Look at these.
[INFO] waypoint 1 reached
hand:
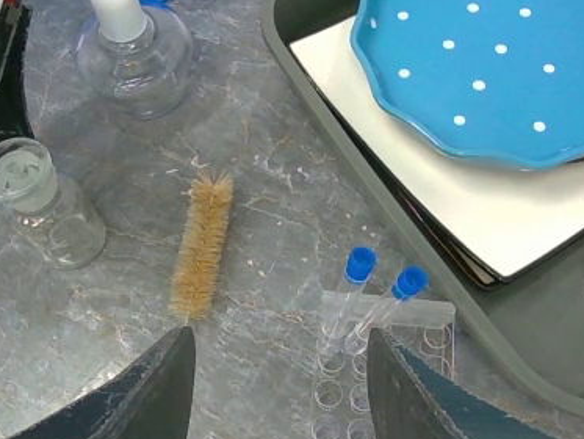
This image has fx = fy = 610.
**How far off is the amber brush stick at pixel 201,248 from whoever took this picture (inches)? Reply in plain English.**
It's roughly 14.8in from the lens.

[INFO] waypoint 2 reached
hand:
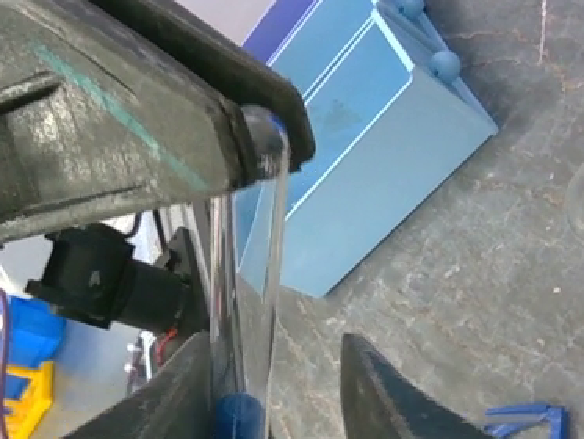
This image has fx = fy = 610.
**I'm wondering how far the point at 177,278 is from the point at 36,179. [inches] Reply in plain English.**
About 19.2in.

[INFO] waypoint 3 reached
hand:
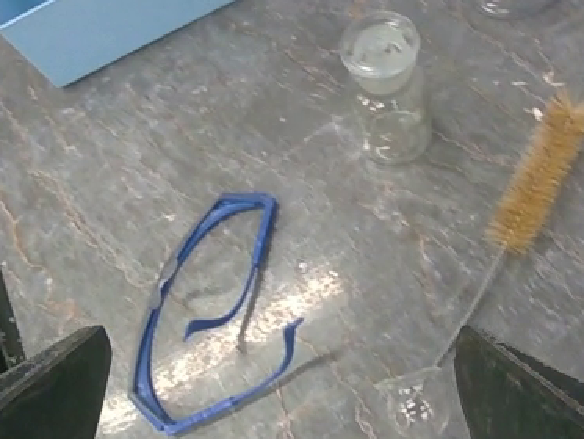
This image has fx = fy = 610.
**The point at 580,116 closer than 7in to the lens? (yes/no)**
no

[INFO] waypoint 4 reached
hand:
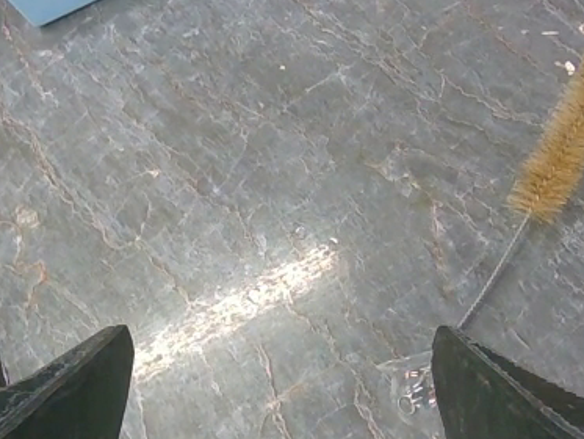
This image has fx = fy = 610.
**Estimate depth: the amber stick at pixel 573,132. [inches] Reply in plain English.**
About 11.6in.

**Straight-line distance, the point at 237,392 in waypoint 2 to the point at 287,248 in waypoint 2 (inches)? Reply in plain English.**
The distance is about 10.6in.

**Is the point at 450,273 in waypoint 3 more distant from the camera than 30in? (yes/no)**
no

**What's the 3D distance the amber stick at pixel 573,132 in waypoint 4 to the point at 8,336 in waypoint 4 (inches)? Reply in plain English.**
Best guess: 12.6in.

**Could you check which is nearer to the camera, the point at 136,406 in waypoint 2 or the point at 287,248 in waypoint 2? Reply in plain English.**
It looks like the point at 136,406 in waypoint 2 is nearer.

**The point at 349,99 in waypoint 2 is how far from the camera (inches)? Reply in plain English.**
Close to 16.1in.

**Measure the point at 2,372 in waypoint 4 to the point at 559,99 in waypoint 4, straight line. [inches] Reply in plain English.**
Around 13.3in.

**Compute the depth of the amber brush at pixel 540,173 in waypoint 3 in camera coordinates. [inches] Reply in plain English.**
Roughly 13.1in from the viewpoint.

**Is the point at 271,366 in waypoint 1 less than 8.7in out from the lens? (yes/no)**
no

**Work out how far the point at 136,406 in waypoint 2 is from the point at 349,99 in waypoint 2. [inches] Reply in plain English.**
Looks like 13.3in.

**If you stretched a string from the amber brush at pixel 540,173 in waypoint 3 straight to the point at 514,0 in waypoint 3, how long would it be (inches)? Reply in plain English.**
It comes to 4.4in.

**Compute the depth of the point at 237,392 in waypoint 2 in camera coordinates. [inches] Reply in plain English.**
That's 4.7in.

